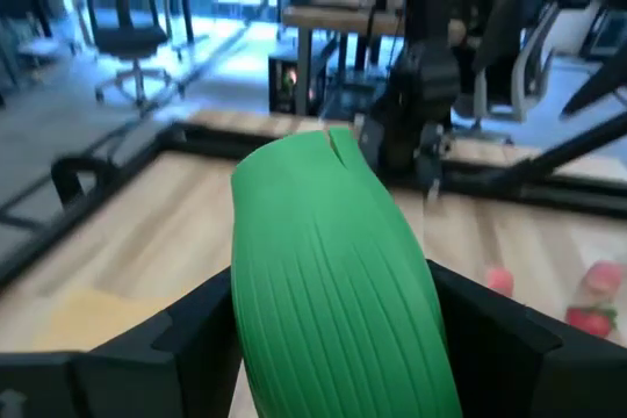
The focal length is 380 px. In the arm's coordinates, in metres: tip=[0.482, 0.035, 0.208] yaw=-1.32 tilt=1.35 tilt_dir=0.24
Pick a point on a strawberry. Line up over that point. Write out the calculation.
Strawberry: at (592, 318)
Where the gripper would land: (331, 278)
Gap right in the image ≈ 0.256 m
Gap up in the image ≈ 0.143 m, after correcting for the viewing angle (in raw pixels, the point is below the landing spot)
Image right, in the arm's axes = (cos(yaw), sin(yaw)) = (cos(-1.32), sin(-1.32)) = (0.248, -0.969)
Image up, in the arm's axes = (-sin(yaw), cos(yaw)) = (0.969, 0.248)
Move = gap right · image right + gap up · image up = 0.256 · (0.248, -0.969) + 0.143 · (0.969, 0.248) = (0.202, -0.213) m
New position = tip + move = (0.482, 0.035) + (0.202, -0.213) = (0.684, -0.178) m
Distance to move = √(0.202² + (-0.213)²) = 0.294 m
Lined up before the move (within 0.02 m)? 0.294 ≥ 0.02, so no
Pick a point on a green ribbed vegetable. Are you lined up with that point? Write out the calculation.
Green ribbed vegetable: at (337, 307)
Where the gripper would land: (331, 278)
Gap right in the image ≈ -0.003 m
Gap up in the image ≈ -0.033 m
Image right, in the arm's axes = (cos(yaw), sin(yaw)) = (cos(-1.32), sin(-1.32)) = (0.248, -0.969)
Image up, in the arm's axes = (-sin(yaw), cos(yaw)) = (0.969, 0.248)
Move = gap right · image right + gap up · image up = -0.003 · (0.248, -0.969) + (-0.033) · (0.969, 0.248) = (-0.033, -0.005) m
New position = tip + move = (0.482, 0.035) + (-0.033, -0.005) = (0.449, 0.030) m
Distance to move = √((-0.033)² + (-0.005)²) = 0.033 m
Lined up (within 0.02 m)? 0.033 ≥ 0.02, so no
